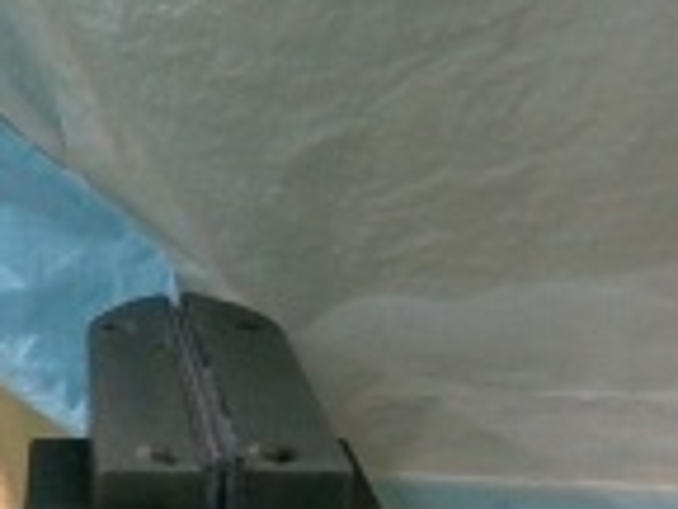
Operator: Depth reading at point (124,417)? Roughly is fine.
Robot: I'd estimate 9 cm.
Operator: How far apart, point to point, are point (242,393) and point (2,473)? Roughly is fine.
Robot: My estimate is 18 cm.
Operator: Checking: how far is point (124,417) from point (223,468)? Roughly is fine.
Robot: Close to 1 cm.
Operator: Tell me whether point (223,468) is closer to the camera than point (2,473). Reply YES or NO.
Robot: YES.
